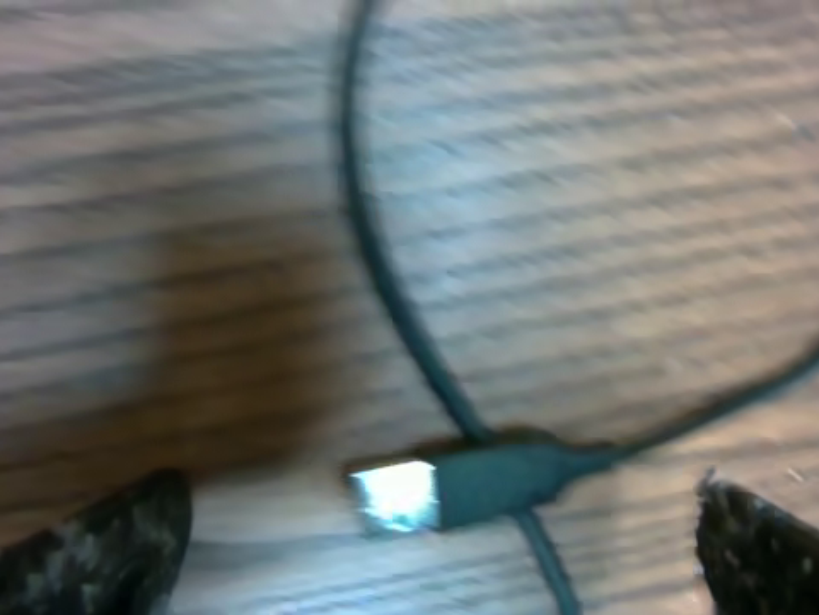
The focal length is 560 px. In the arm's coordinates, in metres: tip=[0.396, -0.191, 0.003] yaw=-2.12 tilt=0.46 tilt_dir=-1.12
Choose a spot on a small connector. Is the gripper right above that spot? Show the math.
Small connector: pixel (441, 492)
Going straight down, the gripper lands at: (426, 475)
Gap right in the picture ≈ 0.003 m
Gap up in the picture ≈ -0.004 m
Picture right, in the arm's axes = (cos(yaw), sin(yaw)) = (cos(-2.12), sin(-2.12)) = (-0.522, -0.853)
Picture up, in the arm's axes = (-sin(yaw), cos(yaw)) = (0.853, -0.522)
Move = gap right · picture right + gap up · picture up = 0.003 · (-0.522, -0.853) + (-0.004) · (0.853, -0.522) = (-0.005, 0.000) m
Target = tip + move = (0.396, -0.191) + (-0.005, 0.000) = (0.391, -0.191) m
Length of the move = √((-0.005)² + 0.000²) = 0.005 m
Lined up (within 0.02 m)? 0.005 < 0.02, so yes
